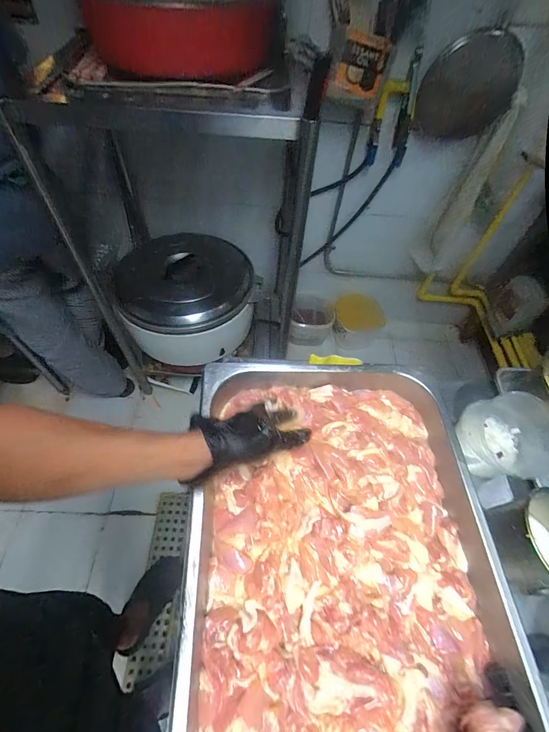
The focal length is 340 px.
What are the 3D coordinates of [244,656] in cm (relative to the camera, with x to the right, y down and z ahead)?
(-2.9, 27.9, 32.1)

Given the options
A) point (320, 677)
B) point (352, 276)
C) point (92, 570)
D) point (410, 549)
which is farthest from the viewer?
point (352, 276)

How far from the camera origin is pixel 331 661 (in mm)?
320

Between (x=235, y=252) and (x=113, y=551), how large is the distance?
108.5 centimetres

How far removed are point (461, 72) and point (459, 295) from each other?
0.856m

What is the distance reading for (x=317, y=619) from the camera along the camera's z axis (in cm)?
34.1

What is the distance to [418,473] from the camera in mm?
426

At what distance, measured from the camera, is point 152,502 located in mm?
1225

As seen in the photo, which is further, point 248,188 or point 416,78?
point 248,188

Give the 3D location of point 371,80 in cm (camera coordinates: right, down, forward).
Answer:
(23.5, -69.6, 81.5)

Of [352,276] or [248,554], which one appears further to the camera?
[352,276]

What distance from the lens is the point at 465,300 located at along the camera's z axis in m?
1.531

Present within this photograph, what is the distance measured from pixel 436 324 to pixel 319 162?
942 millimetres

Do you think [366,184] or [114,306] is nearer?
[114,306]

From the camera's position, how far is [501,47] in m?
0.805

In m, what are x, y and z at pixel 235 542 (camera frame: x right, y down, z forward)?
(-0.044, 0.198, 0.376)

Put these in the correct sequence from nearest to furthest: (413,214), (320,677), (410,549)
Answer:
1. (320,677)
2. (410,549)
3. (413,214)

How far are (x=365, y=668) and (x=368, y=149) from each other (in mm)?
1244

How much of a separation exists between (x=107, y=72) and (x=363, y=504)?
859 millimetres

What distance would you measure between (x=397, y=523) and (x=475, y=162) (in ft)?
3.748

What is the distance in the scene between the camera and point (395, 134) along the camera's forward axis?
1005 mm

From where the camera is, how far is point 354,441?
439 millimetres

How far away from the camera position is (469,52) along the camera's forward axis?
81.9cm
